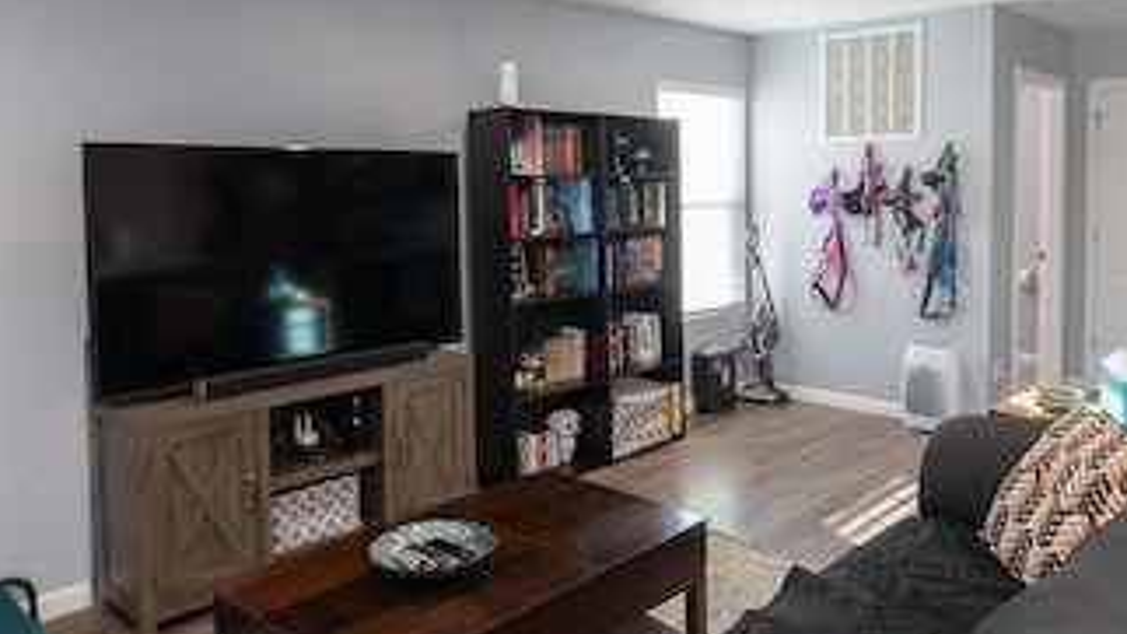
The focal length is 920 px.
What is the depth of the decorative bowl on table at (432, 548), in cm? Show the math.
Edge pixels: (366, 554), (498, 541)
Actual size ≈ 33.8 cm
Size in pixels = √((498 - 366)² + (554 - 541)²) = 133 px
Distance = focal length × actual size / size in pixels = 920 × 33.8 / 133 = 233.8 cm
